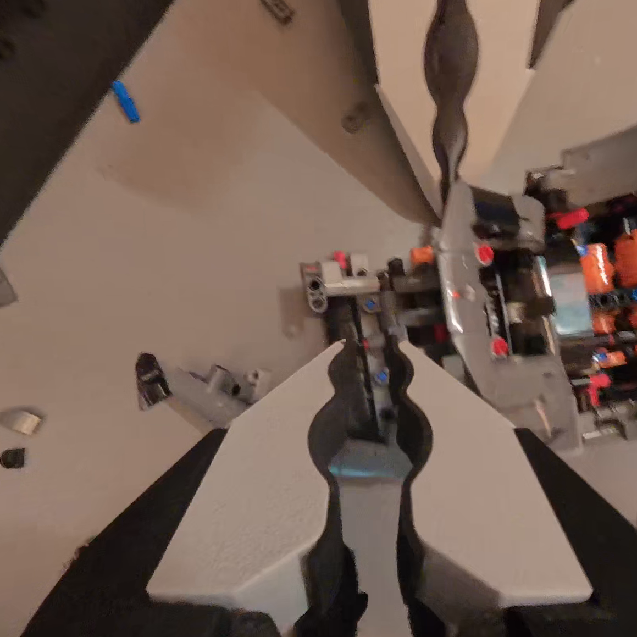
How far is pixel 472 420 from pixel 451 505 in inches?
0.99

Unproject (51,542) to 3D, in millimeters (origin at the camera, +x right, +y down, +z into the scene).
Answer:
(-109, 96, 187)

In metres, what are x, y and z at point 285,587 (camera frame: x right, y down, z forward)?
(-0.005, 0.041, 0.062)

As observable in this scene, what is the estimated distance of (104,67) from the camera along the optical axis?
224mm

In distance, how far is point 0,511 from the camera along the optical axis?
0.19 metres

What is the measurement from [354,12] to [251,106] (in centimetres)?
6.6

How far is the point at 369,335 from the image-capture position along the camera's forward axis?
191 millimetres

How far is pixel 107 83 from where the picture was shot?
227mm

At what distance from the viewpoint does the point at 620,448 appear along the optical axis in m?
0.20

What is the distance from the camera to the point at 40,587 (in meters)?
0.18

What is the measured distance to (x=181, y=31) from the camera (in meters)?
0.24

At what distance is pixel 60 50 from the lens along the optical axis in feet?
0.70

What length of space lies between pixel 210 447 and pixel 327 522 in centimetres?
3.1

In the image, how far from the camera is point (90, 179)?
221mm

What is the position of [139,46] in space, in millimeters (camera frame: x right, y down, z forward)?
(-76, -118, 234)

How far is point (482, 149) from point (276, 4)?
0.12 meters
